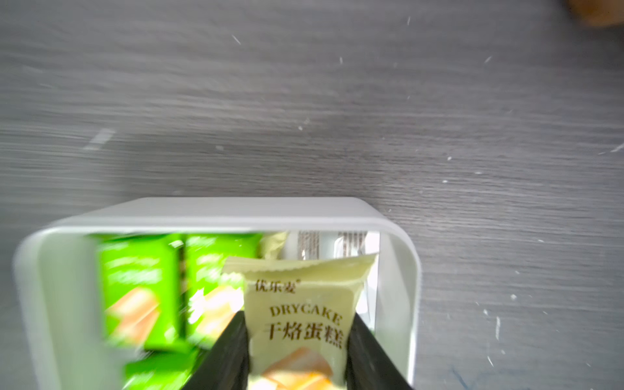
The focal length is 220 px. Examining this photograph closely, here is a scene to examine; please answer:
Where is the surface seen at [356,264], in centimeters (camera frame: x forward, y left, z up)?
(7.5, -1.8, -2.2)

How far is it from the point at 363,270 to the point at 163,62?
0.543 ft

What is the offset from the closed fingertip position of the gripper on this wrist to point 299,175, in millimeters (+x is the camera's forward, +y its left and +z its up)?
(54, 4, 64)

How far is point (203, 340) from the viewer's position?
0.135 meters

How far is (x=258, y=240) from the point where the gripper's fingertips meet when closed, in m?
0.050

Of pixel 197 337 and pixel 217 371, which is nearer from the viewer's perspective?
pixel 217 371

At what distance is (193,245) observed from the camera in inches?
4.91

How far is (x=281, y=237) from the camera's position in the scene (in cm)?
13.8

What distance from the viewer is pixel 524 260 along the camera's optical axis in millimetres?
151

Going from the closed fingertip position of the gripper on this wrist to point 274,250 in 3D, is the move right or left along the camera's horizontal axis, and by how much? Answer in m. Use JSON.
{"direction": "left", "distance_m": 0.019}

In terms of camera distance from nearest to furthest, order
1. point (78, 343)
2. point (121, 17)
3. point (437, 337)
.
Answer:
point (78, 343)
point (121, 17)
point (437, 337)

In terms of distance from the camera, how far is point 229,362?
66 millimetres

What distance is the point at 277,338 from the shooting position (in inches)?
2.78

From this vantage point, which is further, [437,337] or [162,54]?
[437,337]

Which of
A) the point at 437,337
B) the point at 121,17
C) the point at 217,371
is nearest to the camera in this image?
the point at 217,371

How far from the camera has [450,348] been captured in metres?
0.166

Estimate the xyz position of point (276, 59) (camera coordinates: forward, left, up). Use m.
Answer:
(0.137, 0.017, 0.080)

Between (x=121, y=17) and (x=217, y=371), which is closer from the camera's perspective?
(x=217, y=371)

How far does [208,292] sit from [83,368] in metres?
0.072

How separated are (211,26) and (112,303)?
165 mm

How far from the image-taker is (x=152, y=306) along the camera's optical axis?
0.127m

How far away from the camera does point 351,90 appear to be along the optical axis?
0.454ft

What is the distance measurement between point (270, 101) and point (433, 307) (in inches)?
7.03

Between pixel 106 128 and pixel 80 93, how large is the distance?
2.6 centimetres

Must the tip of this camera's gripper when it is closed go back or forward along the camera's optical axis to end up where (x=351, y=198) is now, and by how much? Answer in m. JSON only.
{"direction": "forward", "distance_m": 0.053}

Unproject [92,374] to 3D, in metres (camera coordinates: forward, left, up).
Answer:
(0.121, 0.116, -0.092)

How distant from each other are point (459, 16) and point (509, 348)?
217 mm
